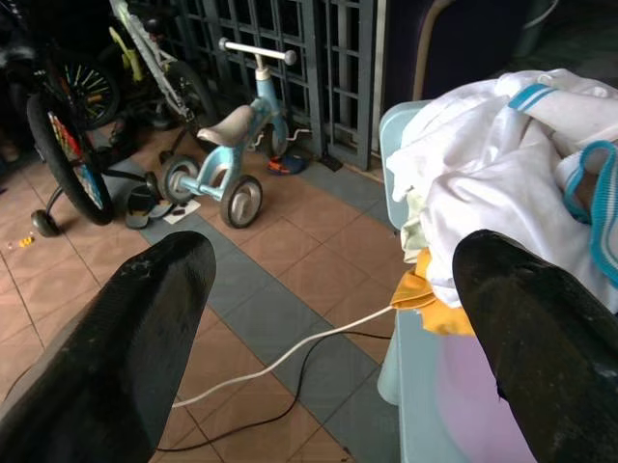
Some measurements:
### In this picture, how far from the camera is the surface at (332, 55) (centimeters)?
That's 117.8 cm.

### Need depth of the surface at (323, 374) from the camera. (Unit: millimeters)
About 878 mm from the camera.

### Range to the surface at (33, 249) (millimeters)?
It's roughly 1203 mm from the lens.

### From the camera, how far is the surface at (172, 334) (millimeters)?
I'd say 74 mm.

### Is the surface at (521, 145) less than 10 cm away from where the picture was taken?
no

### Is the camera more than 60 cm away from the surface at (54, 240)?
yes

